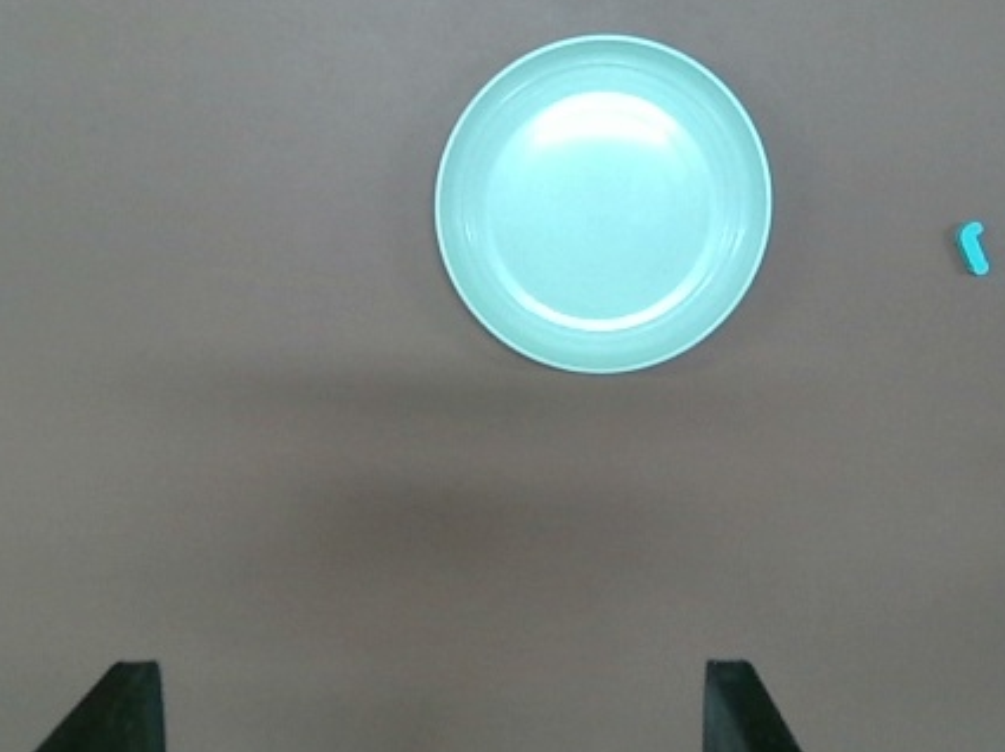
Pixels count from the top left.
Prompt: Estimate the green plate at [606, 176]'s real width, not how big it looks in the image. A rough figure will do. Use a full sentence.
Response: The green plate at [606, 176] has a width of 196 mm.

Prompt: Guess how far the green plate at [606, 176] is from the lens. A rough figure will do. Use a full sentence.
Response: In camera coordinates, the green plate at [606, 176] has a depth of 555 mm.

